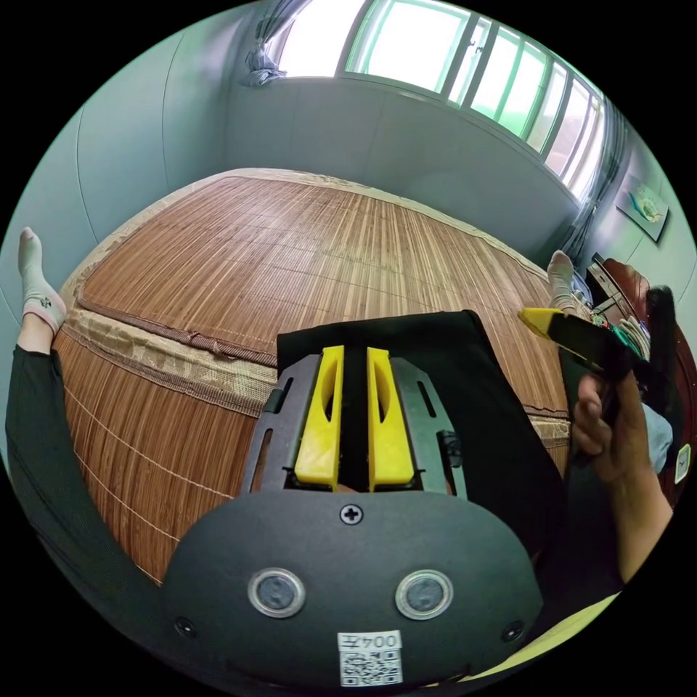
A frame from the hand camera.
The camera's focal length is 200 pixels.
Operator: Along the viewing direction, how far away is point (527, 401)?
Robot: 277 millimetres
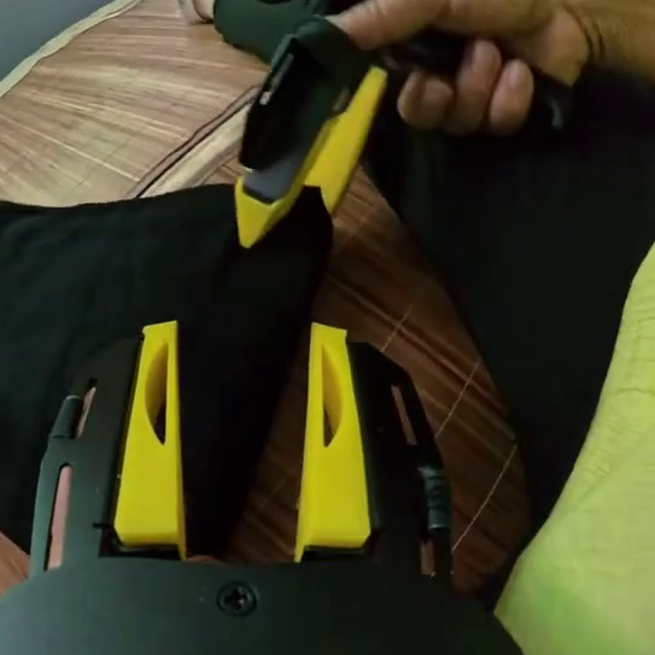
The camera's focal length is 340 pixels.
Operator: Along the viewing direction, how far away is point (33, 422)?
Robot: 193 millimetres
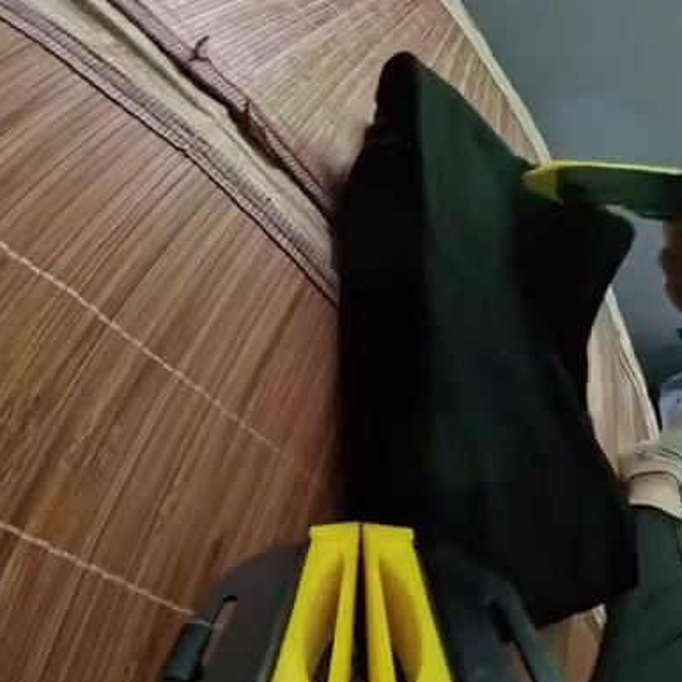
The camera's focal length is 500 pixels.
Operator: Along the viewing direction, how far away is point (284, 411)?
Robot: 203 millimetres
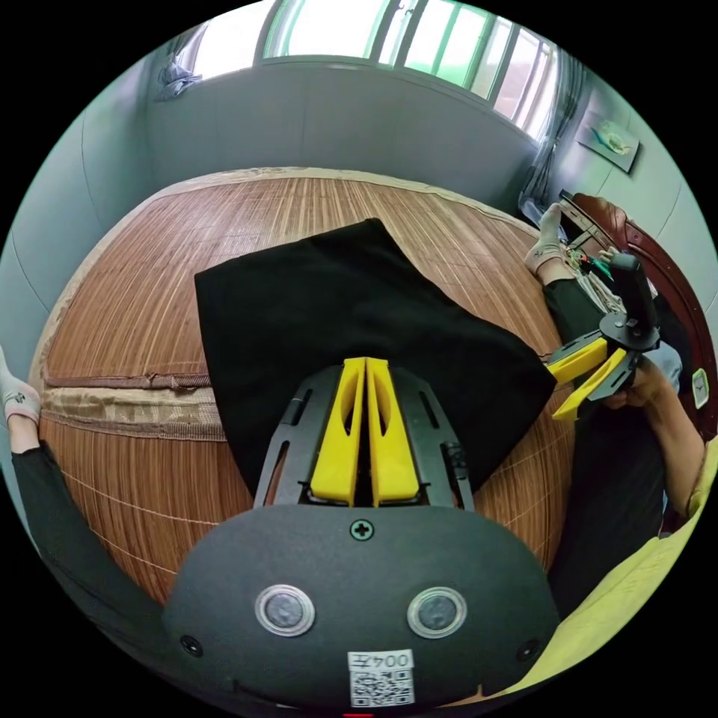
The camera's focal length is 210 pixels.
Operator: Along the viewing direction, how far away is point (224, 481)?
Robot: 155 millimetres
